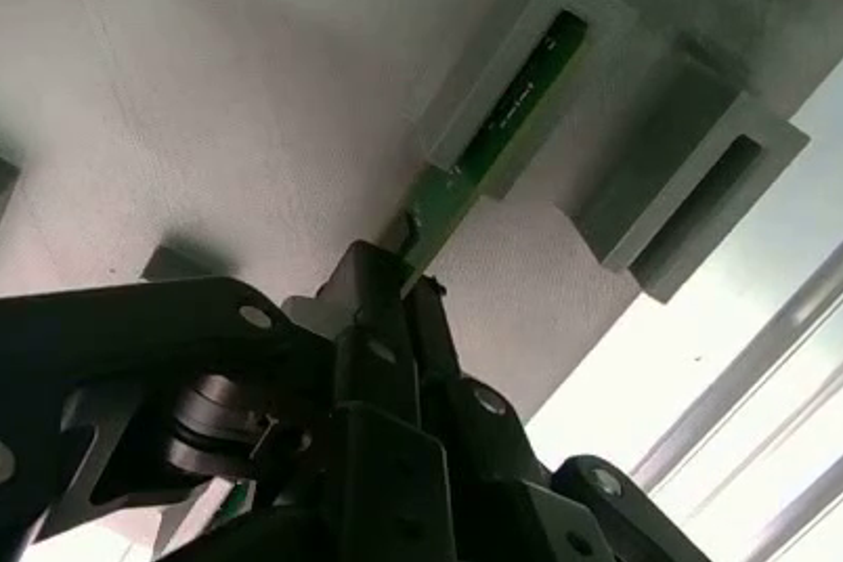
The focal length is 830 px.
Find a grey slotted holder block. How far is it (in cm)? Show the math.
Position in the image: (709, 149)
Opposite edges: (630, 269), (744, 91)
Size in the image = sqrt((744 - 630)**2 + (269 - 91)**2) = 211 px
True size ~ 3.5 cm
Depth = focal length * true size / size in the image = 830 * 3.5 / 211 = 13.8 cm
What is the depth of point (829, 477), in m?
0.199
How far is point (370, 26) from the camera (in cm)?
14.6
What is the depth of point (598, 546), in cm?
9.6
